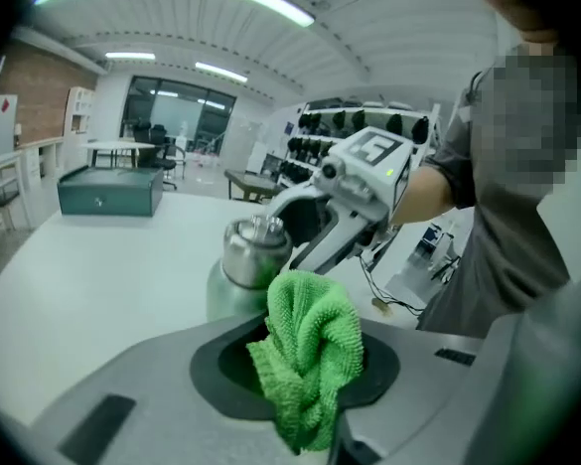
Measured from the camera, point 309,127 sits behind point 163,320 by 1.92 m.
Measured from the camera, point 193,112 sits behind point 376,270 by 1.80 m.
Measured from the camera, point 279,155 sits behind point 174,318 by 4.86 m.
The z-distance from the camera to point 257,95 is 3.89 m.
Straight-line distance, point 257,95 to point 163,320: 6.02 m.
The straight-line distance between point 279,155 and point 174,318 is 5.63 m.
